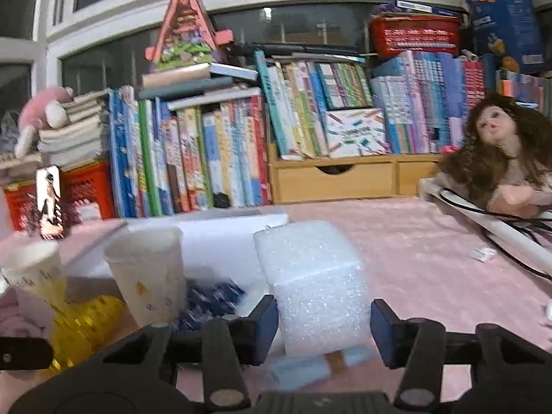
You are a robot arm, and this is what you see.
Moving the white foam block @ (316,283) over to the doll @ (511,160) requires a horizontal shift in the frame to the right.
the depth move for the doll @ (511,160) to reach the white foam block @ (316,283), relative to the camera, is closer
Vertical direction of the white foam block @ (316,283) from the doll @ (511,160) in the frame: down
